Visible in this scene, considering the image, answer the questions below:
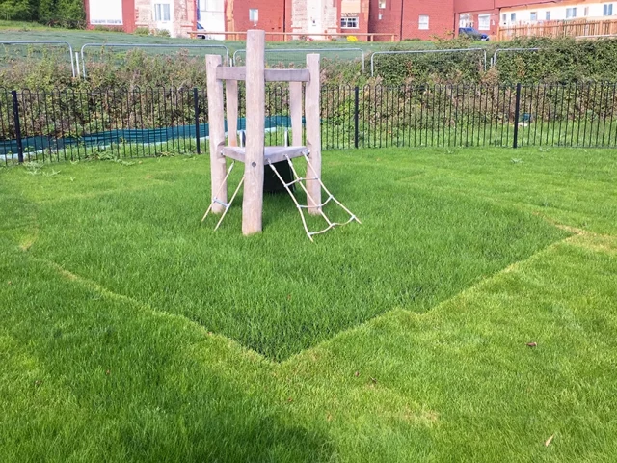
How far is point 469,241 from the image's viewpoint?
6043 mm

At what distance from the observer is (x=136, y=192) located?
27.3 feet

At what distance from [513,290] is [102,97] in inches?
495

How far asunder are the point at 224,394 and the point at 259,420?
1.06ft

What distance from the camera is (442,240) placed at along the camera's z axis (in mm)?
6035

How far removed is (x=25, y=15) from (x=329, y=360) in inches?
2448

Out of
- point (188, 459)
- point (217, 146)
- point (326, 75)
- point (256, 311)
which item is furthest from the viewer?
point (326, 75)

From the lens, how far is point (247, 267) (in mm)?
5234

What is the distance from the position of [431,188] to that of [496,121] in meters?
8.90

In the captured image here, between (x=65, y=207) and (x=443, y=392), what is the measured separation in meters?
5.70

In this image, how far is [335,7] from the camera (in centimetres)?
5572

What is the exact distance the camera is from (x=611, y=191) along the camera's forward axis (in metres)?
8.51

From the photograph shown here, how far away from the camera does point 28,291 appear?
463cm

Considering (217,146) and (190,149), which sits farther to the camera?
(190,149)

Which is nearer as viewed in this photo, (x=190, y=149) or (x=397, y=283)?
(x=397, y=283)

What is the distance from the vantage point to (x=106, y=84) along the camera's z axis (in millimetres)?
16219

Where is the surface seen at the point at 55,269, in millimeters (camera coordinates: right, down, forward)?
(-2191, 330, 5184)

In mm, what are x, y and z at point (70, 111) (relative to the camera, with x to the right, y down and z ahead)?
(-5863, -2961, 14773)

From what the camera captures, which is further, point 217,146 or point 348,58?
point 348,58

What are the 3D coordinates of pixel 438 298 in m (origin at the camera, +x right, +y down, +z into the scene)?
(1.01, 0.52, 4.64)

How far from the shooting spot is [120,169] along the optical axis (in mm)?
10773

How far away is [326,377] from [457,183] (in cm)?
613

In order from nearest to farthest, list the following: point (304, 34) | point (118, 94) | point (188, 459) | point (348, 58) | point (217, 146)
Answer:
point (188, 459), point (217, 146), point (118, 94), point (348, 58), point (304, 34)
